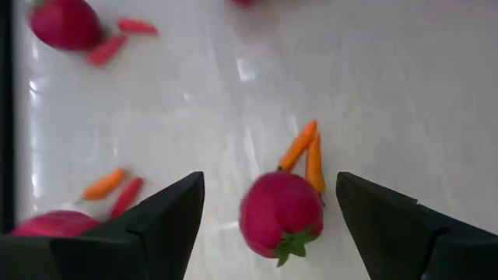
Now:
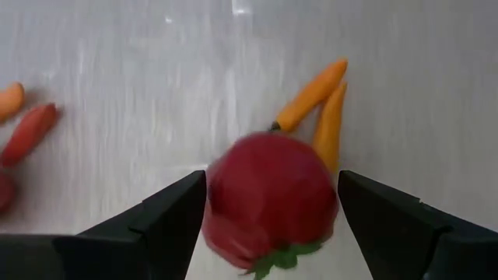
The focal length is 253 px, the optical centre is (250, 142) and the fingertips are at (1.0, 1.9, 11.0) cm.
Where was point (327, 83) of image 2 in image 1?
[307, 136]
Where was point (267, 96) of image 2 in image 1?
[271, 150]
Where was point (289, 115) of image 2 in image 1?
[287, 159]
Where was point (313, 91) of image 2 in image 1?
[299, 142]
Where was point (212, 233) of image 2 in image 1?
[246, 235]
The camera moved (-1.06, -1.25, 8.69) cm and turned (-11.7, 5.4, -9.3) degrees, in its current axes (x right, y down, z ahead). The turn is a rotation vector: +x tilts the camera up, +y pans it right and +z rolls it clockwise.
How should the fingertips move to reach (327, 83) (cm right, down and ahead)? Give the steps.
Match in image 1: (307, 136)
Lens distortion: small
Corrected for the turn = (307, 136) rotated by (11.7, -5.4, 9.3) degrees = (288, 92)
Parallax in x = 288 - 327 = -39 px
Pixels from centre = 288 - 250 = 38 px
Depth = (focal length * move right - pixels from centre * move ahead) / parallax = (253 * (-1.06) - 38 * 8.69) / (-39) = (-268.18 - 330.22) / (-39) = -598.4 / (-39) = 15.3 cm
Right of the camera = (x - centre x) * depth / focal length = (327 - 250) * 15.3 / 253 = 4.7 cm
Down from the camera = (y - centre y) * depth / focal length = (83 - 142) * 15.3 / 253 = -3.6 cm
From the fingertips = (right, down, depth) - fingertips = (4.7, -3.6, 15.3) - (1.0, 1.9, 11.0) = (3.7, -5.5, 4.3) cm
Is that point where the fingertips would close? no
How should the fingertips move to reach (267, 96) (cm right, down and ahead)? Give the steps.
Match in image 1: (271, 150)
Lens distortion: small
Corrected for the turn = (271, 150) rotated by (11.7, -5.4, 9.3) degrees = (250, 100)
Parallax in x = 250 - 267 = -17 px
Pixels from centre = 250 - 250 = 0 px
Depth = (focal length * move right - pixels from centre * move ahead) / parallax = (253 * (-1.06) - 0 * 8.69) / (-17) = (-268.18 - 0) / (-17) = -268.18 / (-17) = 15.8 cm
Right of the camera = (x - centre x) * depth / focal length = (267 - 250) * 15.8 / 253 = 1.1 cm
Down from the camera = (y - centre y) * depth / focal length = (96 - 142) * 15.8 / 253 = -2.9 cm
From the fingertips = (right, down, depth) - fingertips = (1.1, -2.9, 15.8) - (1.0, 1.9, 11.0) = (0.1, -4.8, 4.8) cm
Is that point where the fingertips would close? no
